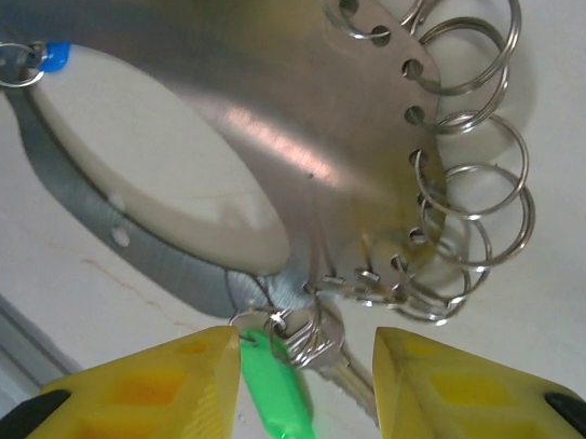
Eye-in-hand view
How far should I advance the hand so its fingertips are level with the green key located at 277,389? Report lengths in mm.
Approx. 27 millimeters.
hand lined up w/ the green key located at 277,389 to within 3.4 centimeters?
No.
